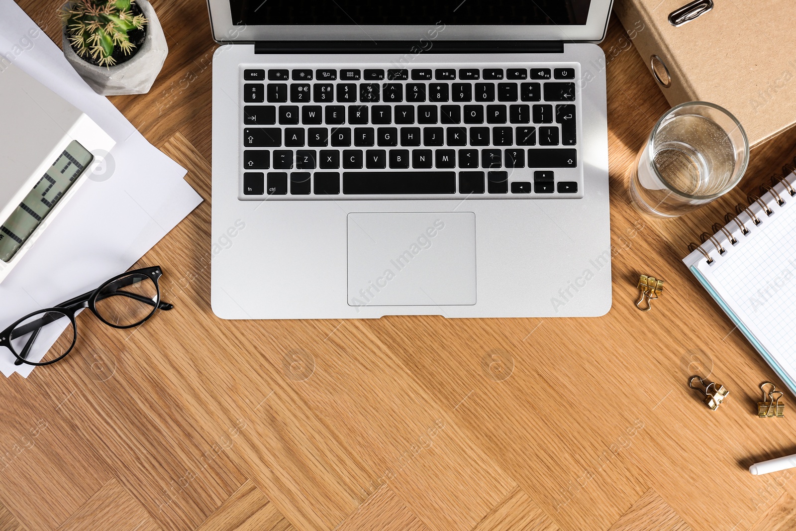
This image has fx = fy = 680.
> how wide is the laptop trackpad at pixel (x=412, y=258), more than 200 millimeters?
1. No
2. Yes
1
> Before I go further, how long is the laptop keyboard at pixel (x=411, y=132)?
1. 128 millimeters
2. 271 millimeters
2
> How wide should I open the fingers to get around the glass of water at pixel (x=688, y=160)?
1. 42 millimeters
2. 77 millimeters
2
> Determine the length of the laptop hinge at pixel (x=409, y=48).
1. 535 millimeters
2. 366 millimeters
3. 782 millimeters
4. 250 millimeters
4
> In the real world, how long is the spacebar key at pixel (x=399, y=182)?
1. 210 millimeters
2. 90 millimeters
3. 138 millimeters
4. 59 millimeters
2
